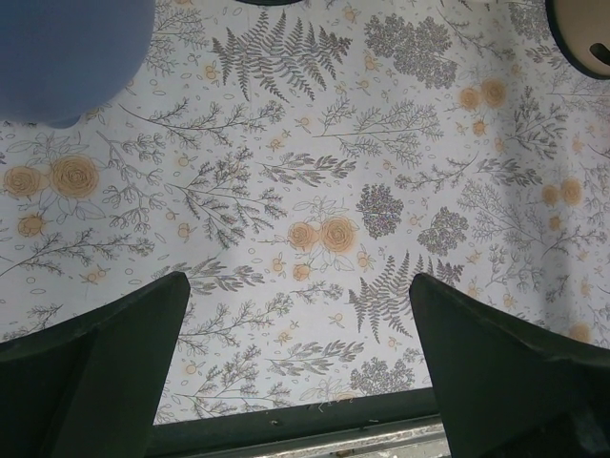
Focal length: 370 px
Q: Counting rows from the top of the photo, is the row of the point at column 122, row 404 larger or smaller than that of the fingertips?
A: larger
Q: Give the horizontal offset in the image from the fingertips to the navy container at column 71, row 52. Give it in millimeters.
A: left by 138 mm
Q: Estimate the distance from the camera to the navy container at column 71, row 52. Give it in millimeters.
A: 221 mm
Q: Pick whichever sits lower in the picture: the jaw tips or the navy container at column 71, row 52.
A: the jaw tips
